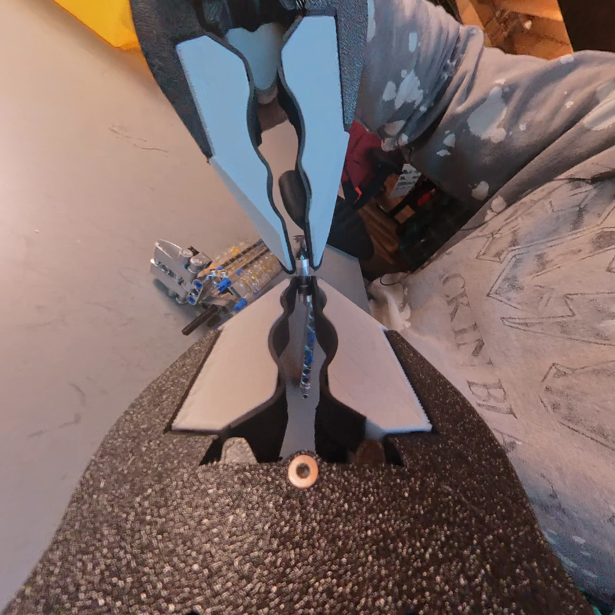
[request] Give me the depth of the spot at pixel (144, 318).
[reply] 16.1 cm
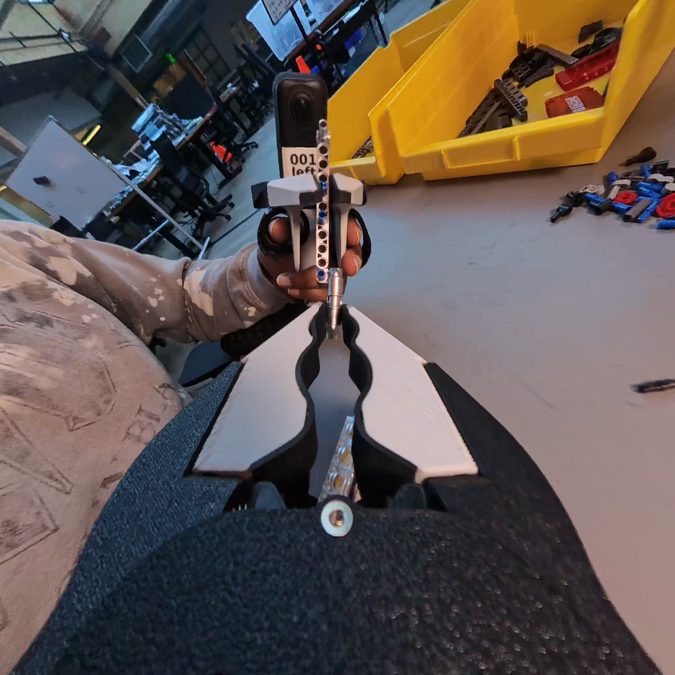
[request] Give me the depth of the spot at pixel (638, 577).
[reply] 12.6 cm
